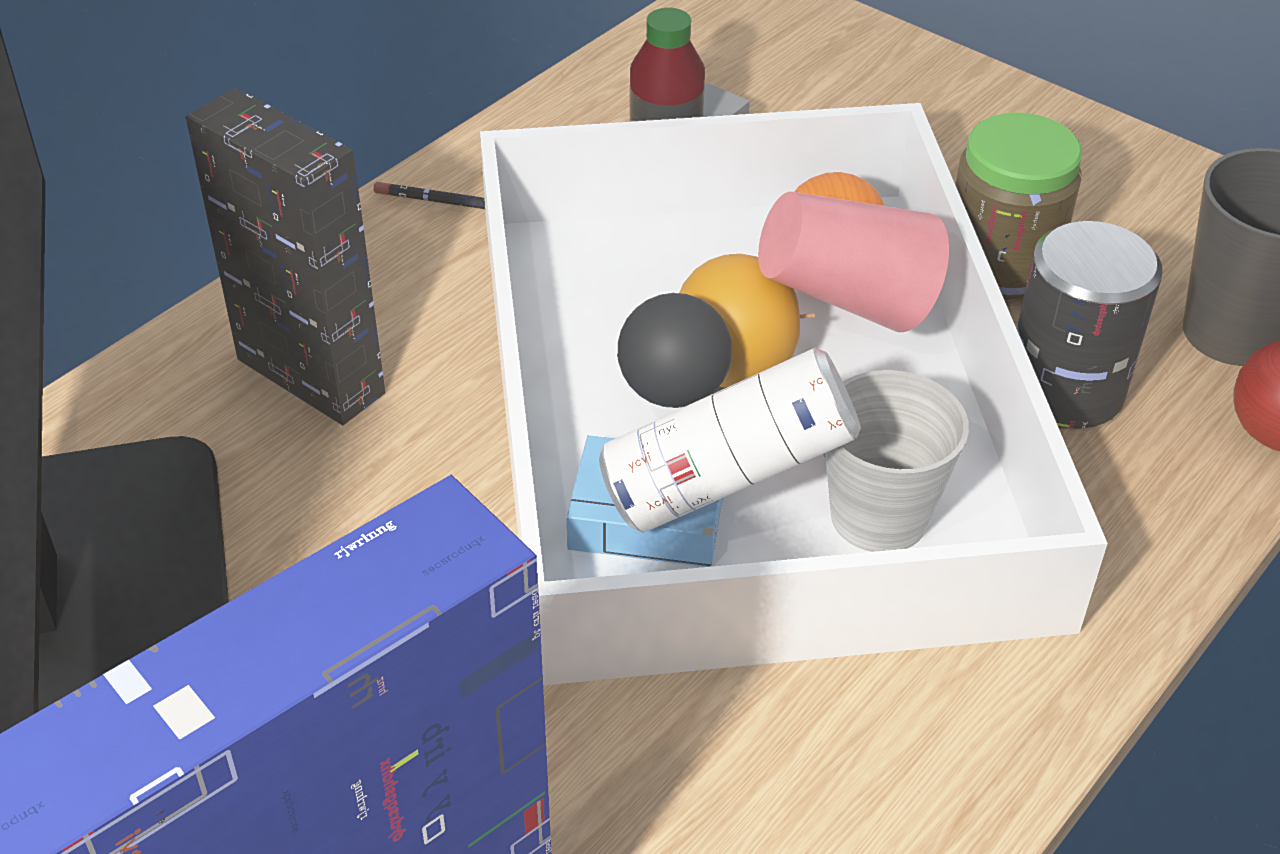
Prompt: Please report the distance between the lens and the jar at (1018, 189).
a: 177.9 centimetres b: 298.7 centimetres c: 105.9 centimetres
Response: c: 105.9 centimetres

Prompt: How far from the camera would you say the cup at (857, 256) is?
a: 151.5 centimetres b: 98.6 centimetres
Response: b: 98.6 centimetres

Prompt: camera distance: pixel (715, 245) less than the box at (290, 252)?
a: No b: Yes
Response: a: No

